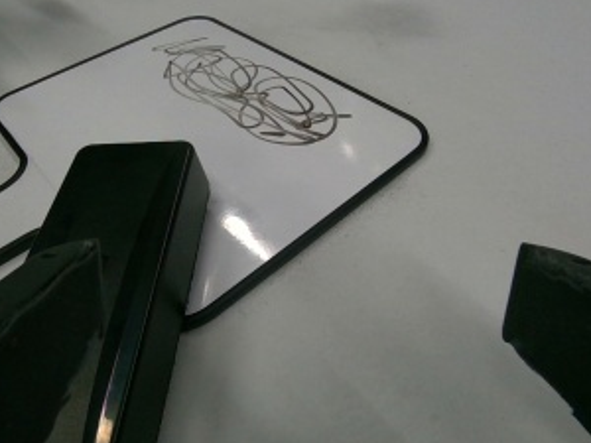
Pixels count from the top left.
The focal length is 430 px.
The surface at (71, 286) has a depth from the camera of 7.2 centimeters.
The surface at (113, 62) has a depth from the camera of 26.7 centimeters.
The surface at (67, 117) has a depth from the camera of 22.9 centimeters.
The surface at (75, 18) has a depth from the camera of 31.8 centimeters.
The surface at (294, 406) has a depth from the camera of 13.2 centimeters.
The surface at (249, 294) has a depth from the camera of 15.7 centimeters.
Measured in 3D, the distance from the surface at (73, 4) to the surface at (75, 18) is 2.8 centimeters.
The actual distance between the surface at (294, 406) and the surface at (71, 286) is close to 8.5 centimeters.
